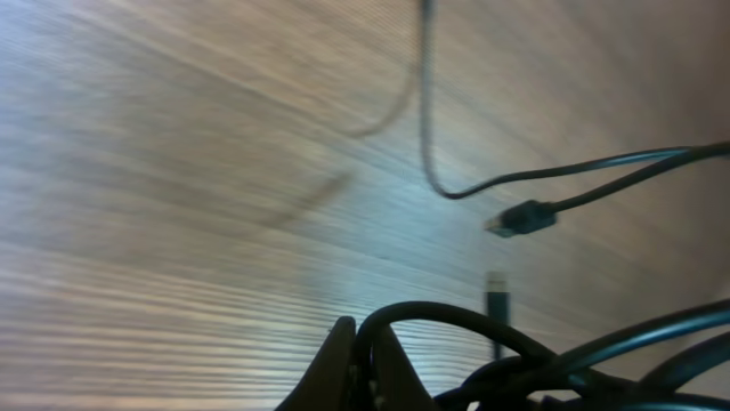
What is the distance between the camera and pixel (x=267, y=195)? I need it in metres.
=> It's 0.237 m away.
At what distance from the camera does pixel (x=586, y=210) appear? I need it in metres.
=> Looks like 0.388 m.
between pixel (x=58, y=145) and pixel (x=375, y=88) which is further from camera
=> Pixel (x=375, y=88) is more distant.
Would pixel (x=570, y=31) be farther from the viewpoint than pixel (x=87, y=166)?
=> yes
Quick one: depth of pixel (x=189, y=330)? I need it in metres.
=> Pixel (x=189, y=330) sits about 0.248 m away.
